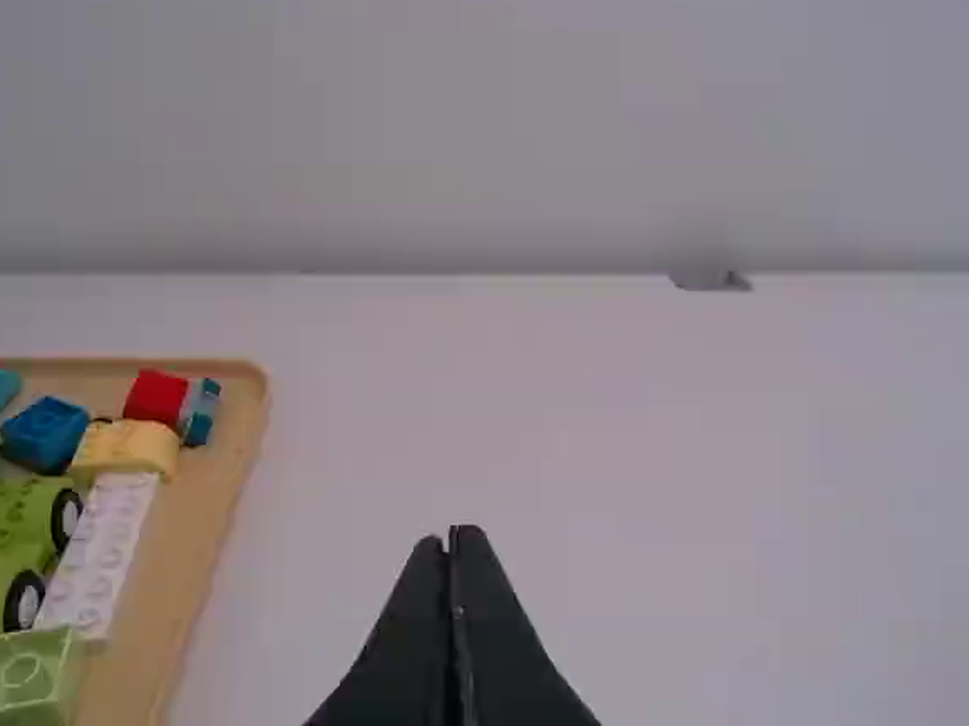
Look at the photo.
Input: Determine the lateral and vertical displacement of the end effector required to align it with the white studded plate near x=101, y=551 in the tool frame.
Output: left 162mm / down 152mm
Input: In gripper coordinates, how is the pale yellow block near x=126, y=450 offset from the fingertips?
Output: left 172mm / down 137mm / forward 212mm
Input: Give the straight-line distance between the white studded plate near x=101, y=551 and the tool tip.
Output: around 272mm
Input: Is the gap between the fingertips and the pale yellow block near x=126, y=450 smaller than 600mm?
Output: yes
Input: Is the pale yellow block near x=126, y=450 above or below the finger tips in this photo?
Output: above
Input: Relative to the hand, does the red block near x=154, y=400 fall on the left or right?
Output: left
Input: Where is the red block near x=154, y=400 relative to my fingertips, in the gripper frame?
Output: left 169mm / down 128mm / forward 248mm
